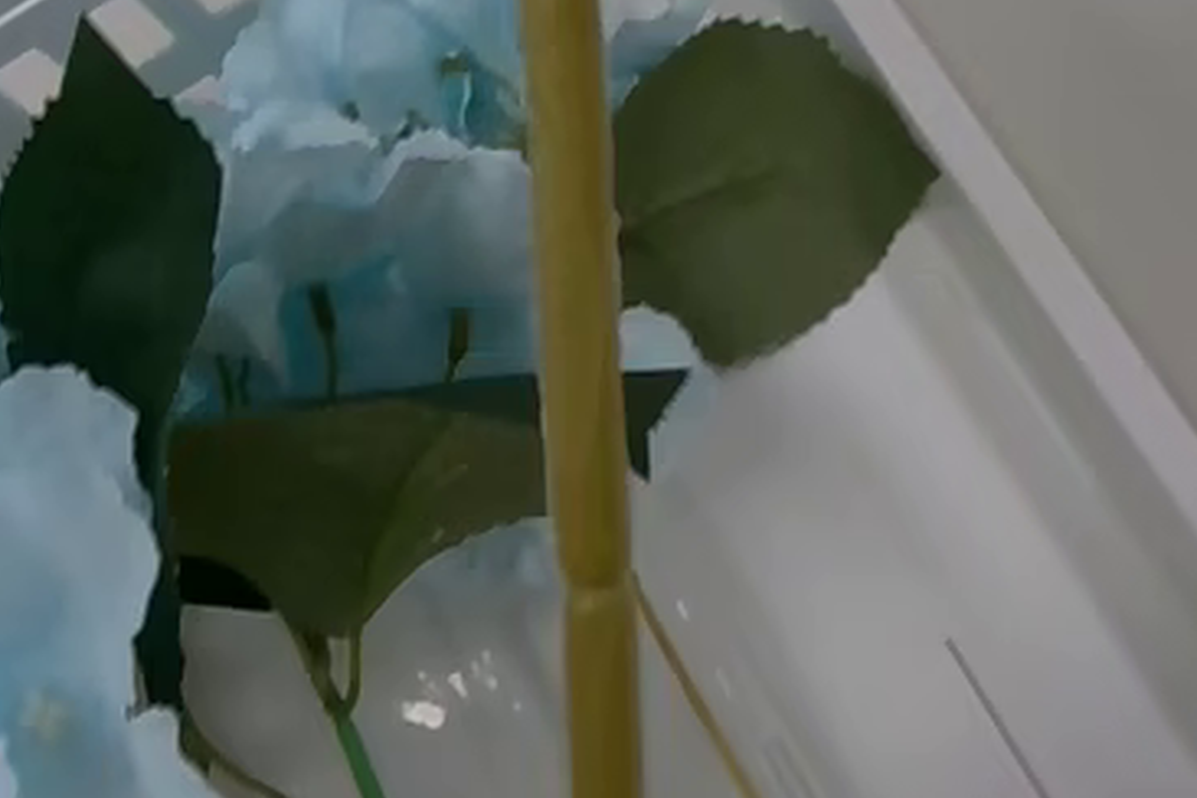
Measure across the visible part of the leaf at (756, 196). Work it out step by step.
Actual span: about 7.5 cm
Edges: (633, 95), (858, 280)
Span in pixels = sqrt((858 - 633)^2 + (280 - 95)^2) = 291 px
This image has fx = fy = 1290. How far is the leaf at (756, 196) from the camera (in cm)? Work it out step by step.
Distance from the camera = focal length * actual span / span in pixels = 1290 * 7.5 / 291 = 33.2 cm
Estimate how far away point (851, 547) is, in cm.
32.3
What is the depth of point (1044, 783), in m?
0.30
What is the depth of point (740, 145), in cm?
32.8
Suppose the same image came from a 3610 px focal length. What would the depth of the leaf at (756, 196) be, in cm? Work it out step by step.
Distance from the camera = focal length * actual span / span in pixels = 3610 * 7.5 / 291 = 93.0 cm
